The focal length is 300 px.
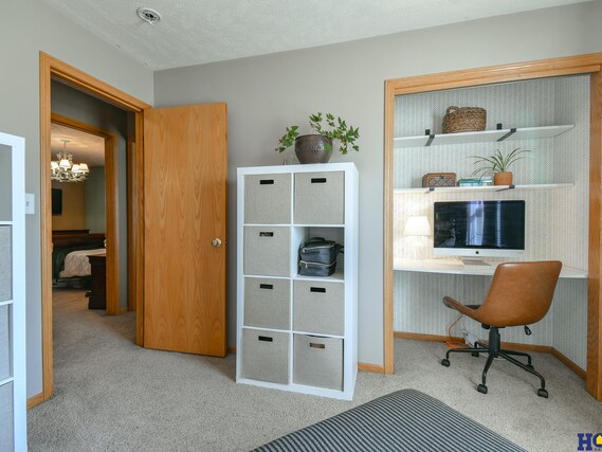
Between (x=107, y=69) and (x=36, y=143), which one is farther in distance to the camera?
(x=107, y=69)

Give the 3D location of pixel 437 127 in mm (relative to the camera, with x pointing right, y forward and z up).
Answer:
(1287, 2761, 926)

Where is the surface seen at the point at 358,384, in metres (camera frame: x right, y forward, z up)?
(0.39, 2.01, -1.08)

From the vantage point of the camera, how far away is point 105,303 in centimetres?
374

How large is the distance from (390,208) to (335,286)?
2.38ft

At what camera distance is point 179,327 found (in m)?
2.51

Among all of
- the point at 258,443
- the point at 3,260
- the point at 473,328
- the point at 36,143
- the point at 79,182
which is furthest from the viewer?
the point at 79,182

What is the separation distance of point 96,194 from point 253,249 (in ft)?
25.6

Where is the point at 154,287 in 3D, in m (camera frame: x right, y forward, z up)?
(-1.26, 2.57, -0.53)

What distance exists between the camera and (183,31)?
2103 millimetres

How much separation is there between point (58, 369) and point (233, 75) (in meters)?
2.64

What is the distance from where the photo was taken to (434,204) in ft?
8.72

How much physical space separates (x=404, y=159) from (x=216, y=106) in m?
1.78

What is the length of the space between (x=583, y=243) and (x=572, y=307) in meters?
0.51

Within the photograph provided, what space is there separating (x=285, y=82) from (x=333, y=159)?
75 cm

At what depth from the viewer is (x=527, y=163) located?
8.40 feet

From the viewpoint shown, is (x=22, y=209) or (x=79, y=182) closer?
(x=22, y=209)

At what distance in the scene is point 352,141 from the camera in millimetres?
2073

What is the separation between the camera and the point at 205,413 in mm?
1715

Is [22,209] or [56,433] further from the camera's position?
[56,433]

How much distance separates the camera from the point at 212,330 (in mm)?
2442

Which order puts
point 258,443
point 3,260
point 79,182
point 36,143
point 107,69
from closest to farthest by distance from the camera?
point 3,260 < point 258,443 < point 36,143 < point 107,69 < point 79,182

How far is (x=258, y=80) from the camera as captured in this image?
95.7 inches
